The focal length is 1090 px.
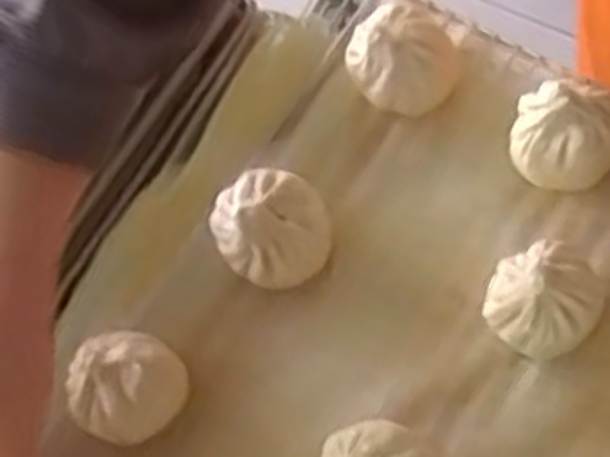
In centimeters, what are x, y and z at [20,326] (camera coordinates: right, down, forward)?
(-10.5, 3.8, 44.6)

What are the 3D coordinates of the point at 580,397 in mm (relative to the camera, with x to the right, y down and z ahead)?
(127, 79, 493)

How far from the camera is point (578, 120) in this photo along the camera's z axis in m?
0.503

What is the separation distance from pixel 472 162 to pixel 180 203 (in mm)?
153

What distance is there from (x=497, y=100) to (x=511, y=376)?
0.487 feet

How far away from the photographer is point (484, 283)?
0.526m

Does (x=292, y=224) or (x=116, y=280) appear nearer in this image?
(x=292, y=224)

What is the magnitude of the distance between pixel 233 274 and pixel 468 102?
5.86 inches

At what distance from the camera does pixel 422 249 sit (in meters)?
0.545

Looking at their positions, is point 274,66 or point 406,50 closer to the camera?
point 406,50

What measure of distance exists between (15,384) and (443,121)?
24.5 cm

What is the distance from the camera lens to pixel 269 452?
521 millimetres

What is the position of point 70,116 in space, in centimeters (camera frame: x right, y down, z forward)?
(-8.3, -4.0, 43.4)

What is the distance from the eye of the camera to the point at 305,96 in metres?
0.602

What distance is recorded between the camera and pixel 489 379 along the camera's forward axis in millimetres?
505

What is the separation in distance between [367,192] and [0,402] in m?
0.204

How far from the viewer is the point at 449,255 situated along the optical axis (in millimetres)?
540

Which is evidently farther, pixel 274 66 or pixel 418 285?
pixel 274 66

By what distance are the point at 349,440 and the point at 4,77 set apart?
19.5 centimetres

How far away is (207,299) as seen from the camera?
55.7cm

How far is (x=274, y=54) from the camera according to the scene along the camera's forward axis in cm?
62.6
